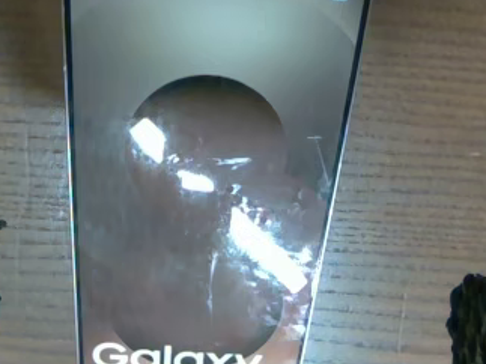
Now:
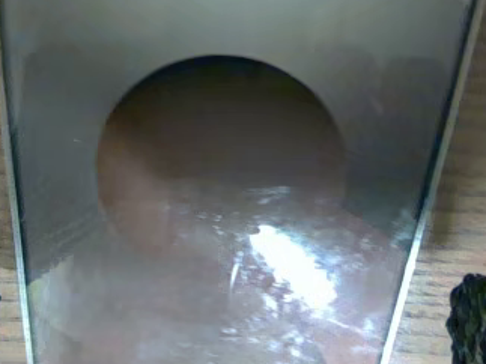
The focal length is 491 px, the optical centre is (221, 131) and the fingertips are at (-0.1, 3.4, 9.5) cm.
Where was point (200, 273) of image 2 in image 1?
[193, 217]
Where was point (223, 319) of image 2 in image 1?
[208, 250]
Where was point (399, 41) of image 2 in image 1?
[315, 66]
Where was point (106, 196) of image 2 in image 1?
[131, 164]
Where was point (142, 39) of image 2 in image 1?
[158, 65]
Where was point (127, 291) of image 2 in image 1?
[143, 230]
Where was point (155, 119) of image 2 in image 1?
[165, 114]
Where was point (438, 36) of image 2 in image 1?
[339, 63]
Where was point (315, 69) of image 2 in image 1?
[265, 85]
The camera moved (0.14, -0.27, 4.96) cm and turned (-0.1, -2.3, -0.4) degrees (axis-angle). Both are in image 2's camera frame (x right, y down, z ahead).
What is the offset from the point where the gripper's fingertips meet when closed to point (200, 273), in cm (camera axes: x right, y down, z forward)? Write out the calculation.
Match in image 1: (193, 217)
Lens distortion: small
Without the rotation = (193, 217) rotated by (0.1, 2.3, 0.4) degrees = (212, 216)
Disparity in y = 216 - 273 = -57 px
Pixels from centre = 216 - 131 = 85 px
Depth = (focal length * move down - pixels from centre * move ahead) / disparity = (491 * (-0.27) - 85 * 4.96) / (-57) = (-132.57 - 421.6) / (-57) = -554.17 / (-57) = 9.7 cm
Right of the camera = (x - centre x) * depth / focal length = (200 - 221) * 9.7 / 491 = -0.4 cm
Down from the camera = (y - centre y) * depth / focal length = (273 - 131) * 9.7 / 491 = 2.8 cm
Offset = (right, down, depth) - fingertips = (-0.4, 2.8, 9.7) - (-0.1, 3.4, 9.5) = (-0.3, -0.6, 0.2) cm
Between the fingers? yes
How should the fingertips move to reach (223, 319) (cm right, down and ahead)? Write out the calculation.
Match in image 1: (208, 250)
Lens distortion: small
Without the rotation = (208, 250) rotated by (0.1, 2.3, 0.4) degrees = (227, 249)
Disparity in y = 249 - 319 = -70 px
Pixels from centre = 249 - 131 = 118 px
Depth = (focal length * move down - pixels from centre * move ahead) / disparity = (491 * (-0.27) - 118 * 4.96) / (-70) = (-132.57 - 585.28) / (-70) = -717.85 / (-70) = 10.3 cm
Right of the camera = (x - centre x) * depth / focal length = (223 - 221) * 10.3 / 491 = 0.0 cm
Down from the camera = (y - centre y) * depth / focal length = (319 - 131) * 10.3 / 491 = 3.9 cm
Offset = (right, down, depth) - fingertips = (0.0, 3.9, 10.3) - (-0.1, 3.4, 9.5) = (0.1, 0.5, 0.8) cm
Between the fingers? yes
